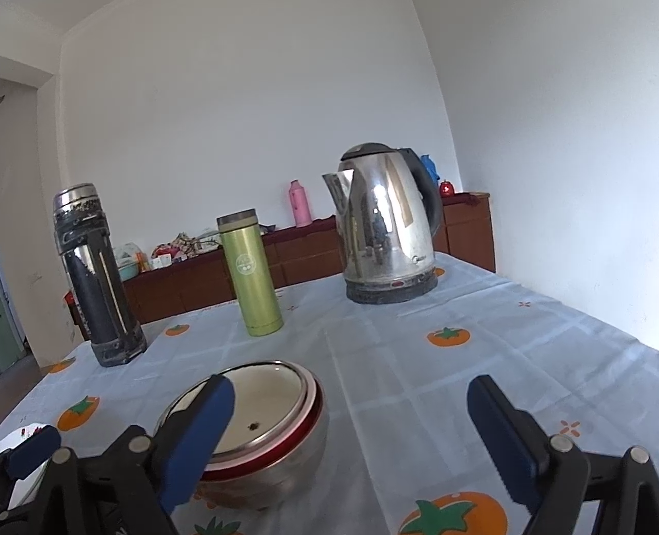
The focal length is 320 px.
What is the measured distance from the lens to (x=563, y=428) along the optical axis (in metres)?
0.157

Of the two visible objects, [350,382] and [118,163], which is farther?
[118,163]

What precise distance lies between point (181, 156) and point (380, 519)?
2.742 metres

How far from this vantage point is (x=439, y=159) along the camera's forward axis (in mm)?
2470

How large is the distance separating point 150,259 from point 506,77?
9.944ft

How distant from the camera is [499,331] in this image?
0.311 m

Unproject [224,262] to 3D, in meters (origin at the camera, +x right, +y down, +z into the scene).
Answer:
(-0.738, -0.042, 2.137)

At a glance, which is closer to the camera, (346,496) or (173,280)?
(346,496)

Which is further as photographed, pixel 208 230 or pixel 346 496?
pixel 208 230

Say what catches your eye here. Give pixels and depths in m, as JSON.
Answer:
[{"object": "tomato-print tablecloth", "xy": [486, 362], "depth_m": 0.265}]

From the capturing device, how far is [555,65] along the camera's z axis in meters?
1.055

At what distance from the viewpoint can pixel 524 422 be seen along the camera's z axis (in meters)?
0.073

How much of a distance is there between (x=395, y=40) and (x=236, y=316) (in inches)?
109.84

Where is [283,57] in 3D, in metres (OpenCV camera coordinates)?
(-0.411, -1.774, 2.202)

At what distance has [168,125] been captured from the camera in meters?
2.241

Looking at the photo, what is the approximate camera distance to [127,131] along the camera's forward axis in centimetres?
220.4

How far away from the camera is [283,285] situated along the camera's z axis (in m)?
2.197

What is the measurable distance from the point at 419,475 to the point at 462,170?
8.786ft
